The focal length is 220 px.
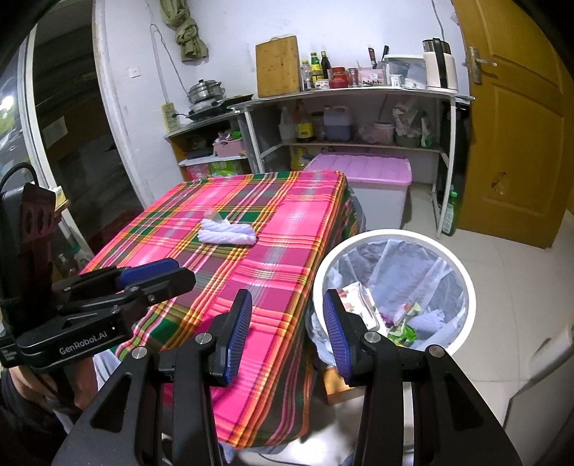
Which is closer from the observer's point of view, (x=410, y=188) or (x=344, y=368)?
(x=344, y=368)

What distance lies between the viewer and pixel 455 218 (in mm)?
884

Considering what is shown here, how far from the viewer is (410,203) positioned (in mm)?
1238

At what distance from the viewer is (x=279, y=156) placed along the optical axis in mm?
1397

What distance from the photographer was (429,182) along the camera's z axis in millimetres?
1200

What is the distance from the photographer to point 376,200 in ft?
3.091

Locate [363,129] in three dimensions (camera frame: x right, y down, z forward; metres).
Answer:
(0.438, -0.629, 1.075)

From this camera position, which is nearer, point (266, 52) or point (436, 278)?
point (436, 278)

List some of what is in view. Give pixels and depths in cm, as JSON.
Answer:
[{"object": "white trash bin", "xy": [463, 287], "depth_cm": 24.2}]

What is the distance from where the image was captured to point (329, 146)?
127.3cm

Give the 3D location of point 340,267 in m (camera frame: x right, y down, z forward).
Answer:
(0.088, 0.042, 0.348)

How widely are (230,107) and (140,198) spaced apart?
37.56 inches

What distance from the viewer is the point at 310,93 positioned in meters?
0.796

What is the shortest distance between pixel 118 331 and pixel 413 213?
1382mm

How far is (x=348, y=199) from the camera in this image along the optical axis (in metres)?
0.532

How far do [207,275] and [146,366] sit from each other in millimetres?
270

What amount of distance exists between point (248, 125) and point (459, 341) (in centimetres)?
121.3

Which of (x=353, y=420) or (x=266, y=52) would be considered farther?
(x=266, y=52)
